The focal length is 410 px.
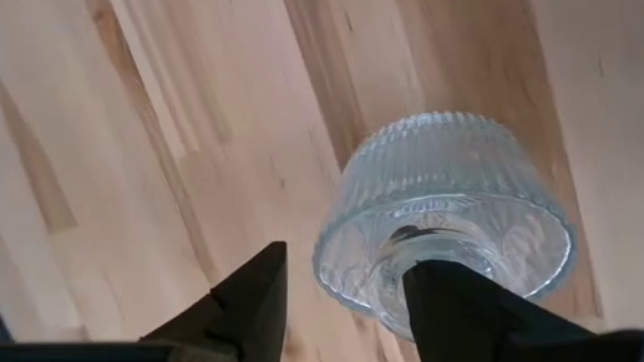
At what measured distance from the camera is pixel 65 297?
278mm

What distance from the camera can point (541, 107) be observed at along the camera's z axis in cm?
15.3

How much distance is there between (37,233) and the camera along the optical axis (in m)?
0.27

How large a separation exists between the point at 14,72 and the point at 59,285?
146 mm

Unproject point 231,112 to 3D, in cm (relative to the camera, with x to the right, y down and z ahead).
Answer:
(-4.4, -3.3, 19.6)

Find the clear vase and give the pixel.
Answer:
(446, 218)

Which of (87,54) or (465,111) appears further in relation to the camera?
(87,54)

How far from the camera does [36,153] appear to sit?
0.25 m

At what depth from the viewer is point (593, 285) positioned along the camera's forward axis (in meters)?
0.16

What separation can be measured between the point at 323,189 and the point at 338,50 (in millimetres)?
63

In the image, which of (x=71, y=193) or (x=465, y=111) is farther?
(x=71, y=193)

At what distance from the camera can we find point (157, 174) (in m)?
0.22

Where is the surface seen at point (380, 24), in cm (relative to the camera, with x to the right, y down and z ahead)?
(2.3, -6.3, 16.3)

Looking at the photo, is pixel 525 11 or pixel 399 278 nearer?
pixel 399 278

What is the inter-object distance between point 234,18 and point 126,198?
124mm

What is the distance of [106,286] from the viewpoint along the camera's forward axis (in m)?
0.26

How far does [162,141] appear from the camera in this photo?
0.700 feet

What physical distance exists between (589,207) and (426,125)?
0.263 feet
